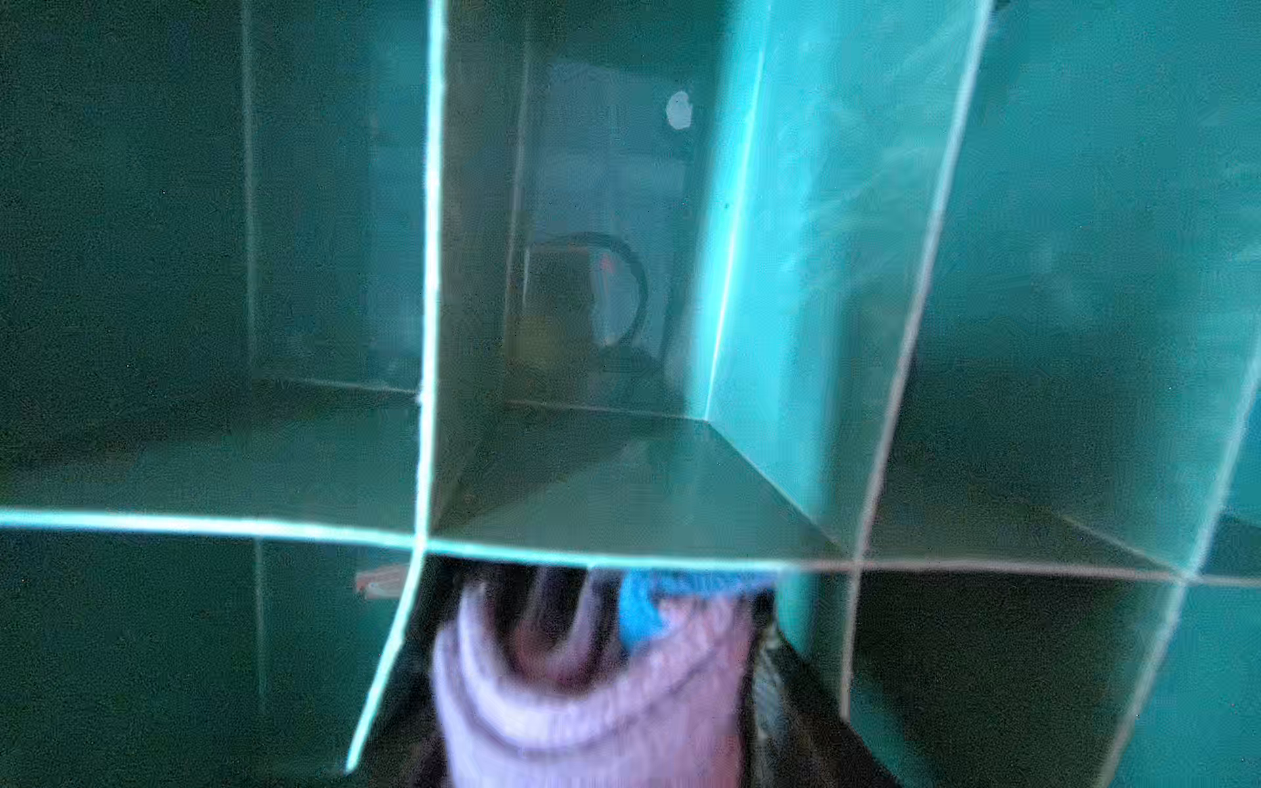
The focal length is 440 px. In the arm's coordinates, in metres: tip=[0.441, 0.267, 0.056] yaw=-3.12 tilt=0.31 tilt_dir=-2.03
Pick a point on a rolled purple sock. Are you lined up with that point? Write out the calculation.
Rolled purple sock: at (580, 697)
Spot straight below the gripper: (593, 536)
Offset right in the picture ~ -0.009 m
Offset up in the picture ~ 0.019 m (measured parallel to the ground, though from here the point appears below the landing spot)
Picture right, in the arm's axes = (cos(yaw), sin(yaw)) = (cos(-3.12), sin(-3.12)) = (-1.000, -0.022)
Picture up, in the arm's axes = (-sin(yaw), cos(yaw)) = (0.022, -1.000)
Move = offset right * picture right + offset up * picture up = -0.009 * (-1.000, -0.022) + 0.019 * (0.022, -1.000) = (0.009, -0.019) m
New position = tip + move = (0.441, 0.267) + (0.009, -0.019) = (0.450, 0.248) m
Distance to move = sqrt(0.009**2 + (-0.019)**2) = 0.021 m
Lined up (within 0.02 m)? 0.021 >= 0.02, so no
